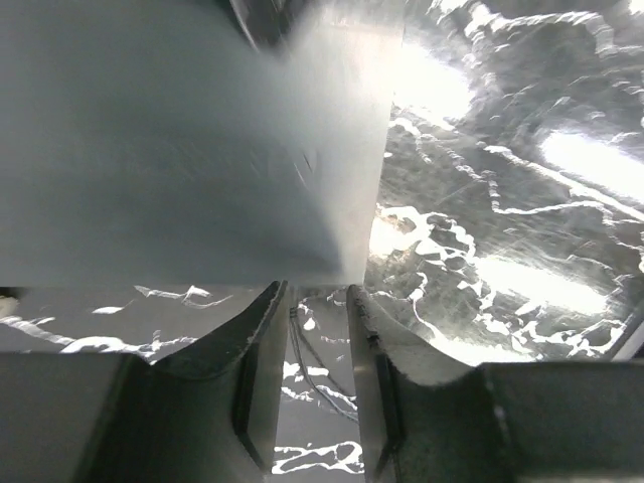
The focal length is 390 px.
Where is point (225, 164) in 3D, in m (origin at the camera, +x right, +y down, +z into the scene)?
(-0.040, -0.033, 0.160)

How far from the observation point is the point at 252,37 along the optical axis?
0.467 feet

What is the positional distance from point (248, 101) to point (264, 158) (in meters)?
0.02

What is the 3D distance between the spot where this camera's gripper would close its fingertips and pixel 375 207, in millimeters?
54

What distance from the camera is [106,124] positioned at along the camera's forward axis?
146 mm

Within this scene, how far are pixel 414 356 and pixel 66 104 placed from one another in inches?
5.81

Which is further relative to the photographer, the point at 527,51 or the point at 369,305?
the point at 527,51

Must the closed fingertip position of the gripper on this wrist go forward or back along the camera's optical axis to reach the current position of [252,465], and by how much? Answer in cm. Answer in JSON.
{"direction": "back", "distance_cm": 7.3}

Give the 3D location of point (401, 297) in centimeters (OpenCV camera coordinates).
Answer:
(4.1, 2.7, 20.5)

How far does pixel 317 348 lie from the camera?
8.26 inches

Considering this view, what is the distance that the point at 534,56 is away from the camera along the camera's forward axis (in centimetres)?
16.3

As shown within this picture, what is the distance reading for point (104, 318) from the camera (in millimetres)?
181

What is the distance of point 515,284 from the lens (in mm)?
214

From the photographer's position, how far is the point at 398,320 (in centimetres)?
21.1

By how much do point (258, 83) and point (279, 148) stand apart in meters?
0.03

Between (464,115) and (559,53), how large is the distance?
4.7 cm

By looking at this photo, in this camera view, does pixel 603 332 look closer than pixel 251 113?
No

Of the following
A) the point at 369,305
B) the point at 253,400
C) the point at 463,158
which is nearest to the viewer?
the point at 253,400

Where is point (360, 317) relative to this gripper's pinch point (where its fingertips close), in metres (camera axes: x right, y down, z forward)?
(0.012, 0.001, -0.040)

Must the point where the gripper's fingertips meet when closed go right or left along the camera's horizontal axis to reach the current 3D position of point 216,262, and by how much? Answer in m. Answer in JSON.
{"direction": "left", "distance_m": 0.047}

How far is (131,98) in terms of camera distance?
0.14m

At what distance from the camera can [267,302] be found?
0.12 m

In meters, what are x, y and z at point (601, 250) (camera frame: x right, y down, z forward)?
(0.154, 0.003, 0.215)

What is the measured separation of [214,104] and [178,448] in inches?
5.26

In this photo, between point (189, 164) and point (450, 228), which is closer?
point (189, 164)

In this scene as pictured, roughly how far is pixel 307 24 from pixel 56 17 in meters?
0.09

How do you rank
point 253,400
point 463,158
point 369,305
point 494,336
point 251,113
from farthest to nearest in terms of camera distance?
point 494,336 → point 463,158 → point 251,113 → point 369,305 → point 253,400
